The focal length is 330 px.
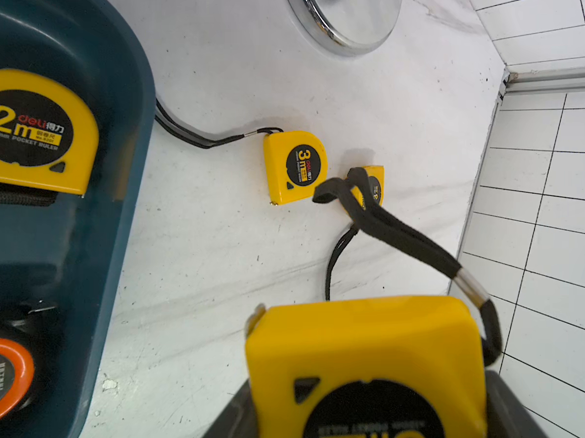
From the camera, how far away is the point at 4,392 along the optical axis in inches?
8.04

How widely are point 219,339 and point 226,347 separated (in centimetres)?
1.3

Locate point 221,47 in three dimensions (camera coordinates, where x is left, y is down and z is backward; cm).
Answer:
(5.2, -12.4, -26.4)

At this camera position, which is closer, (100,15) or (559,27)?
(100,15)

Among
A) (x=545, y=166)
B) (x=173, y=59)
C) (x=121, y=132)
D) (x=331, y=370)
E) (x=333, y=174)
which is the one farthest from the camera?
(x=545, y=166)

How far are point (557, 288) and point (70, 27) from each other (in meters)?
0.65

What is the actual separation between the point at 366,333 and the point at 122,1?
9.73 inches

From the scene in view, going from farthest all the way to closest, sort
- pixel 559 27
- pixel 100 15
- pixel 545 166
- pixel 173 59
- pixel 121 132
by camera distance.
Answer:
pixel 545 166, pixel 559 27, pixel 173 59, pixel 121 132, pixel 100 15

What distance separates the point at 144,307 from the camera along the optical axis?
0.905 ft

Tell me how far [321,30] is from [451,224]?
1.256 feet

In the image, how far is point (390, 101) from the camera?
0.38 meters

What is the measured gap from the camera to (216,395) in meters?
0.33

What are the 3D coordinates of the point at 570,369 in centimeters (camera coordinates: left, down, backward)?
(-42.5, 22.1, -44.3)

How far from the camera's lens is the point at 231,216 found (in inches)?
11.73

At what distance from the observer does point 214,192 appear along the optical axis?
0.29m

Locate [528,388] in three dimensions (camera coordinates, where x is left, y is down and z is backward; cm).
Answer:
(-38.1, 26.0, -48.1)

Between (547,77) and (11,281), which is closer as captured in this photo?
(11,281)

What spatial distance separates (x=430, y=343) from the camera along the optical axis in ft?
0.23

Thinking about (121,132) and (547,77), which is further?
(547,77)

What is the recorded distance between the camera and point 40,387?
0.22 m

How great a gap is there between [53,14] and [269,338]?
0.20 metres

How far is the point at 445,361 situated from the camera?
0.07 metres

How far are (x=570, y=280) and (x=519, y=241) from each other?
0.10 m
